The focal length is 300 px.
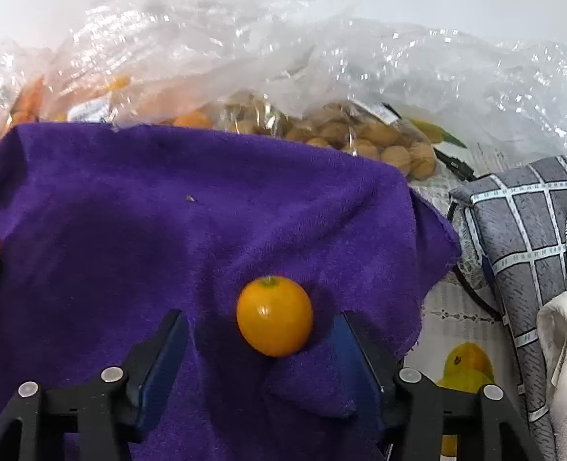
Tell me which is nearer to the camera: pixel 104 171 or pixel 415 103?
pixel 415 103

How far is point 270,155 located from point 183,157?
0.182 feet

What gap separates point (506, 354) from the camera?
134 millimetres

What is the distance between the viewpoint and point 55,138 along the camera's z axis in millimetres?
182

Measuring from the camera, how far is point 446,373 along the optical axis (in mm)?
129

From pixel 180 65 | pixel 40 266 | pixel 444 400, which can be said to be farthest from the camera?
pixel 180 65

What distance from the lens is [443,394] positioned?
6.8cm

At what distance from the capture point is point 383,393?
67 mm

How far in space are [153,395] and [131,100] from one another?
0.662 feet

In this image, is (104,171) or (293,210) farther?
(104,171)

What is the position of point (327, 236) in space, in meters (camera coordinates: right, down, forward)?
(0.023, 0.003, 0.157)

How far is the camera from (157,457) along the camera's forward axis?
0.313 feet

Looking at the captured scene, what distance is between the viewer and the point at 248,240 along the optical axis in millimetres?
159

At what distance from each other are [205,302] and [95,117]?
0.565 ft

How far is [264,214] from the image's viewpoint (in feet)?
0.56

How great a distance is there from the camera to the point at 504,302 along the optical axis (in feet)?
0.43

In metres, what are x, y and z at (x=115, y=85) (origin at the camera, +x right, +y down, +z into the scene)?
(-0.132, -0.118, 0.194)

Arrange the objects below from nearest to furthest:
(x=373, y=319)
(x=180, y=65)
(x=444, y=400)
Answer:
(x=444, y=400) < (x=373, y=319) < (x=180, y=65)

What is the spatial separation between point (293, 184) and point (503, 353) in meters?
0.17

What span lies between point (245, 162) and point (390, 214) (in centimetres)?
8.6

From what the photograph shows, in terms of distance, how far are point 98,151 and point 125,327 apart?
13.2 centimetres

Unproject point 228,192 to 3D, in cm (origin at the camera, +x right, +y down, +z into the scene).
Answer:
(-3.3, -2.3, 17.8)

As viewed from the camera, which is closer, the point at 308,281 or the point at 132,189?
the point at 308,281
